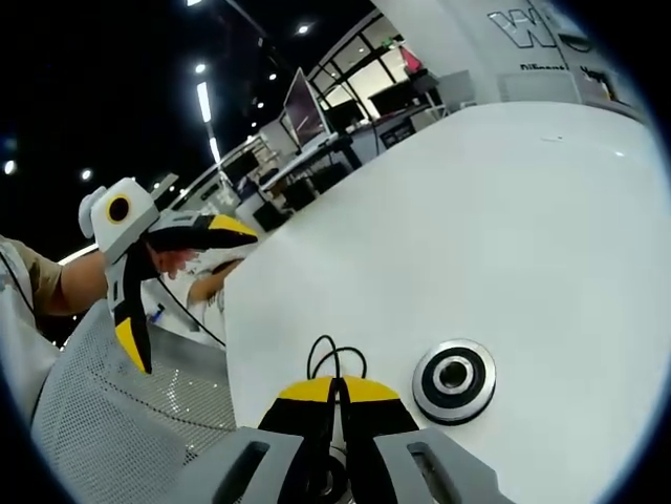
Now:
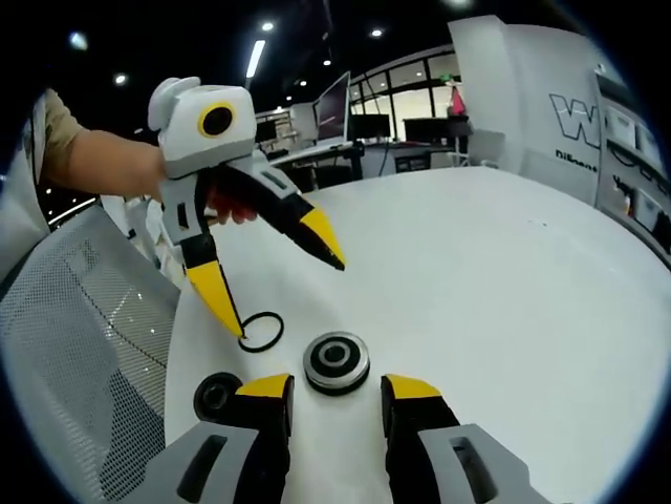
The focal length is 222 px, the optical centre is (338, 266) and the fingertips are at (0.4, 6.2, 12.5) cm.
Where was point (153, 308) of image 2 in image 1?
[206, 383]
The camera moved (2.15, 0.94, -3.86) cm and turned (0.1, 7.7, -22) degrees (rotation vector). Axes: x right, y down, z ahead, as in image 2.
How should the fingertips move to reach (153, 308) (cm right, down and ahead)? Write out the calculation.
Match in image 1: (206, 383)
Lens distortion: too large to triangulate
Estimated depth ≈ 20.8 cm
Right of the camera ≈ -23.6 cm
Down from the camera ≈ 5.4 cm
Offset = (right, down, depth) − fingertips = (-23.6, 5.4, 20.8) − (0.4, 6.2, 12.5) = (-24.0, -0.8, 8.3) cm
Is that point where the fingertips would close? no
